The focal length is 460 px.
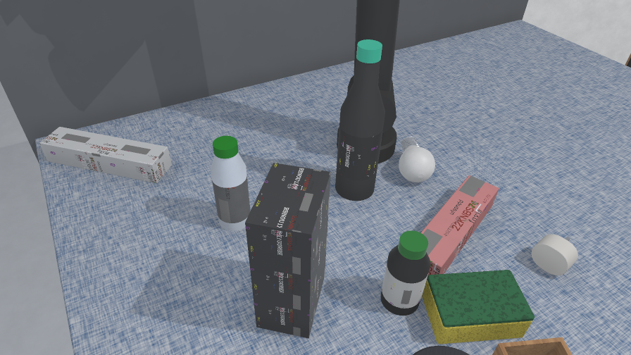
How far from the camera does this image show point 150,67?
80.7cm

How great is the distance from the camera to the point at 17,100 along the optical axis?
0.730 metres

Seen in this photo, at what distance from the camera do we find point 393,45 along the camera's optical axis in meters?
0.643

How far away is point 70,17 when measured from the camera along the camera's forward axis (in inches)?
27.56

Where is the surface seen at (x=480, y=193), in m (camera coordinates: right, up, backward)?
(0.233, -0.022, -0.642)

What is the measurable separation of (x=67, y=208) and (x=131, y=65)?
0.276m

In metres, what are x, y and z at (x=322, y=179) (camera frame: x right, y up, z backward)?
(0.007, -0.002, -0.450)

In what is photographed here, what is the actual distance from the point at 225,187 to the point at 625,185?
61.9 centimetres

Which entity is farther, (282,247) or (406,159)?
(406,159)

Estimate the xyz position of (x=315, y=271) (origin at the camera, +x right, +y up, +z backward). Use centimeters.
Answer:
(0.0, -9.6, -46.3)

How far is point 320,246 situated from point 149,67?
52.2cm

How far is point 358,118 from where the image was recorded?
58.7 centimetres

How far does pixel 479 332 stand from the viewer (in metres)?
0.493

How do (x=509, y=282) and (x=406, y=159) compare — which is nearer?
(x=509, y=282)

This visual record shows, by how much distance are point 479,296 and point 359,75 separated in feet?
0.966

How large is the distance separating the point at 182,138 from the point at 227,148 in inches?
10.70

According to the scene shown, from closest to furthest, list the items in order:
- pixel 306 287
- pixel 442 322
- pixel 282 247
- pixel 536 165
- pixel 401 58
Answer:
pixel 282 247 < pixel 306 287 < pixel 442 322 < pixel 536 165 < pixel 401 58

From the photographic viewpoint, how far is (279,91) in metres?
0.915

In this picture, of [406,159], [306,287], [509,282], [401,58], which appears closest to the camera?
[306,287]

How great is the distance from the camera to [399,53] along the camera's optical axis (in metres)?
1.062

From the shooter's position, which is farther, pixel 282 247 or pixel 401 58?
pixel 401 58

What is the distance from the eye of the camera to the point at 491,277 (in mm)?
525

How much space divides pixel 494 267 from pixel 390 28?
0.345m
